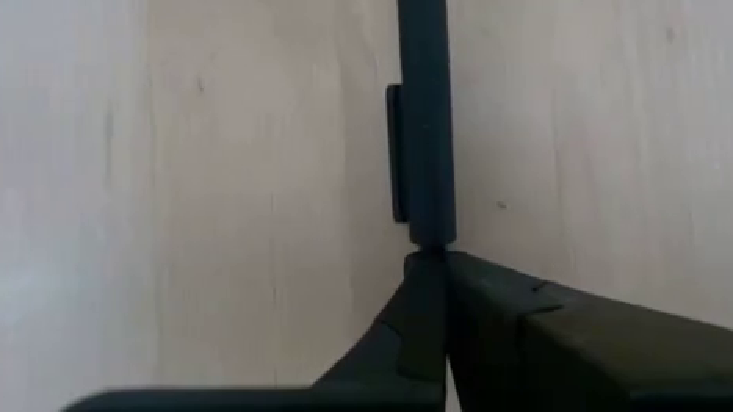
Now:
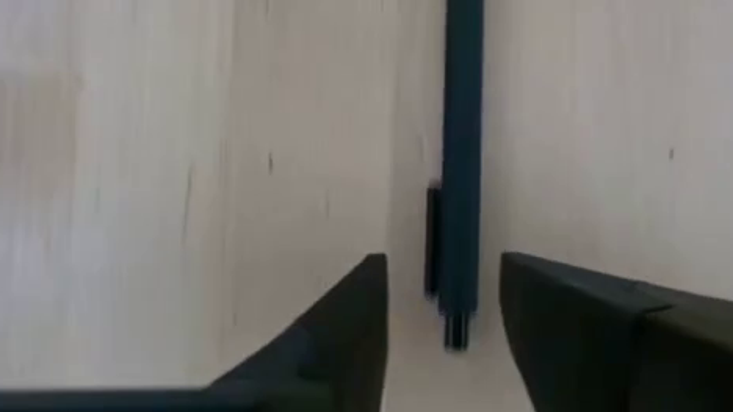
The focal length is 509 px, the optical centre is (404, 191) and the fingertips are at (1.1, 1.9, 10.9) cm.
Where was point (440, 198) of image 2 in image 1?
[401, 97]
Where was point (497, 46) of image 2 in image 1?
out of view
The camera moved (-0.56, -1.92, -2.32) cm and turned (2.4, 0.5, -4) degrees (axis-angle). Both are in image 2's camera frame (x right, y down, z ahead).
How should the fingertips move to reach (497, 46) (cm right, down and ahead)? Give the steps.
Match in image 1: out of view, so can't triangulate
Depth ~ 13.5 cm
Right of the camera = (x - centre x) * depth / focal length = (497 - 404) * 13.5 / 509 = 2.5 cm
Down from the camera = (y - centre y) * depth / focal length = (46 - 191) * 13.5 / 509 = -3.8 cm
From the fingertips = (right, down, depth) - fingertips = (2.5, -3.8, 13.5) - (1.1, 1.9, 10.9) = (1.4, -5.7, 2.6) cm
Is that point where the fingertips would close? no
